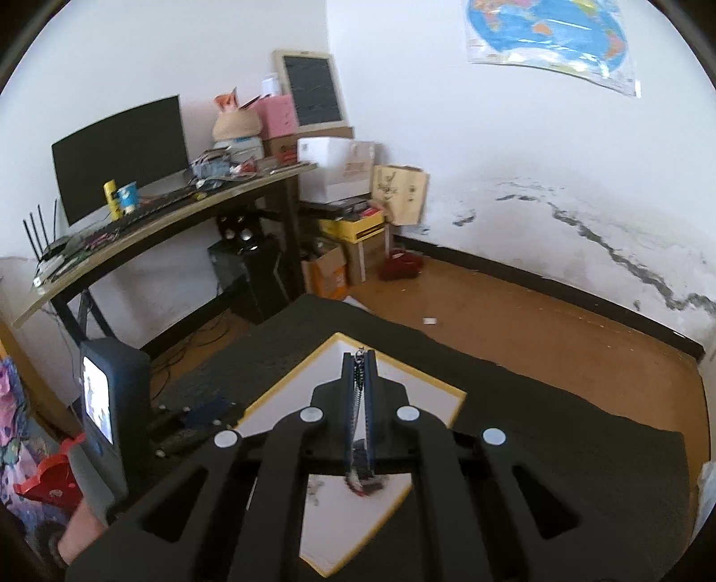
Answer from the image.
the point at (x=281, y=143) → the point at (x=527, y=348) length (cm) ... 158.1
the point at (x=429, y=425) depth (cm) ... 7.3
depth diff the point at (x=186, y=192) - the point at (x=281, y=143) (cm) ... -46.3
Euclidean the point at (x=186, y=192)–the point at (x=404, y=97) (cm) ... 129.1
